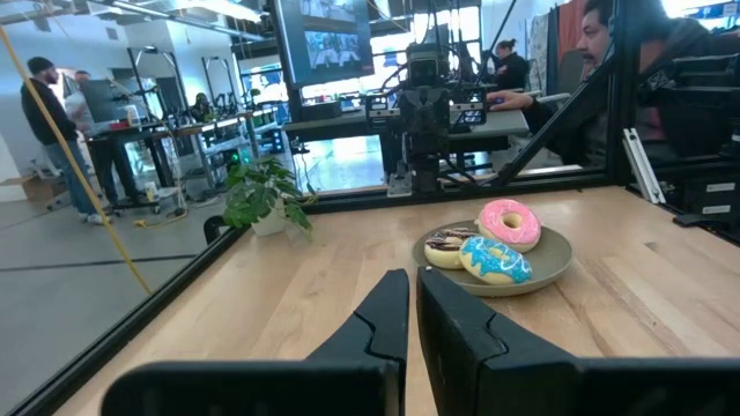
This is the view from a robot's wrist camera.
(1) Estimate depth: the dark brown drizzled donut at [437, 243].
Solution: I'd say 48.7 cm.
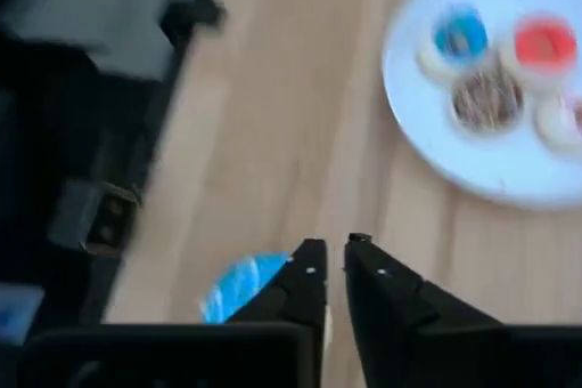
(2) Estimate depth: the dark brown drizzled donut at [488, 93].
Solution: I'd say 25.5 cm.
